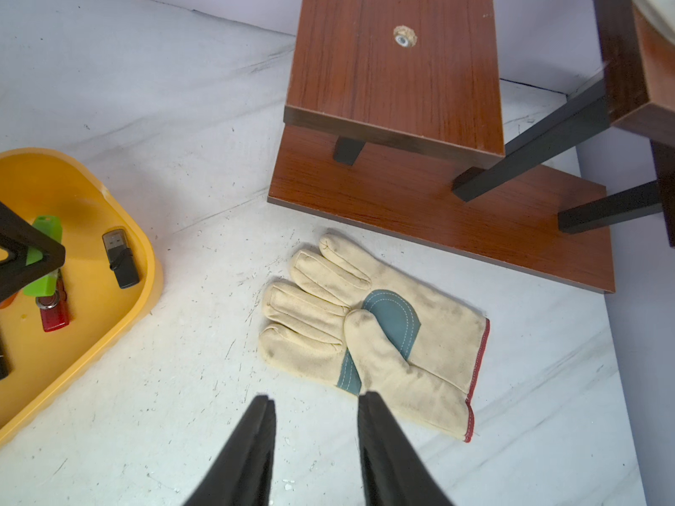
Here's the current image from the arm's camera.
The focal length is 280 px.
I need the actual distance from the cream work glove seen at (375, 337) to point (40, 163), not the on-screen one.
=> 0.333 m
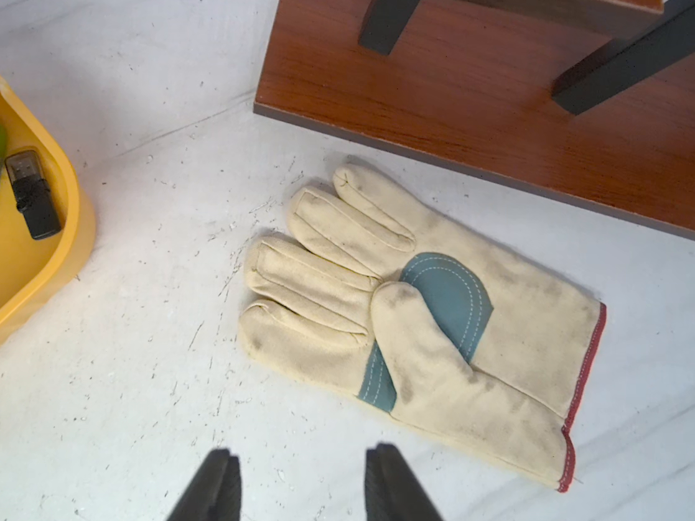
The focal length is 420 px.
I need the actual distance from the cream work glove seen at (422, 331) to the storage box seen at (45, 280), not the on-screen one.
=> 0.219 m
